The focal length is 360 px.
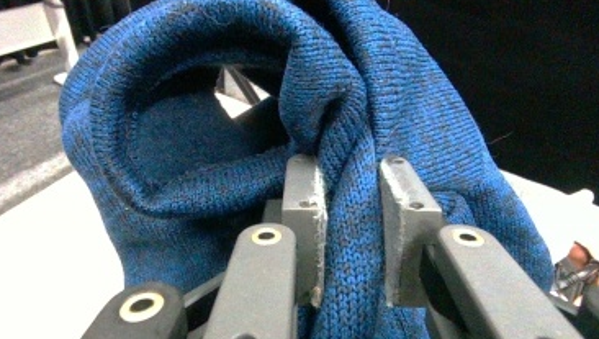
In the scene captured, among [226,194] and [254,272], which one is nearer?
[254,272]

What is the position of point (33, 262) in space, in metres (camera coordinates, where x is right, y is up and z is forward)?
(-0.264, -0.092, 0.365)

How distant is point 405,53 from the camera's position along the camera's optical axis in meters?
0.105

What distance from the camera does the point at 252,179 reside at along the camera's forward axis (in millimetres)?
108

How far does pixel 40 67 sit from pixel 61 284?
6.062ft

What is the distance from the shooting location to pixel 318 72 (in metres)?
0.088

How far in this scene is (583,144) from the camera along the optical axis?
0.846 metres

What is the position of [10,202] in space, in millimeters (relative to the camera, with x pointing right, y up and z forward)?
(-940, -106, 1195)

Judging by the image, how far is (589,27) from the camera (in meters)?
0.733

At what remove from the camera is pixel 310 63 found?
0.088 metres

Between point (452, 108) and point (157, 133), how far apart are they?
0.096 meters

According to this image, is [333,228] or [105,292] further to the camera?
[105,292]

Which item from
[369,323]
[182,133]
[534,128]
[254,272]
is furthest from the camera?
[534,128]

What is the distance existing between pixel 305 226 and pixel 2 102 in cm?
196.0

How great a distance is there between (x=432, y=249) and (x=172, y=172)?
0.263 feet

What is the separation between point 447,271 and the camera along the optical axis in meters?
0.067

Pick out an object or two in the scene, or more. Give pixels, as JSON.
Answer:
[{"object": "blue knit", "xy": [215, 110]}]

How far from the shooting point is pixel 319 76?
8.8 centimetres
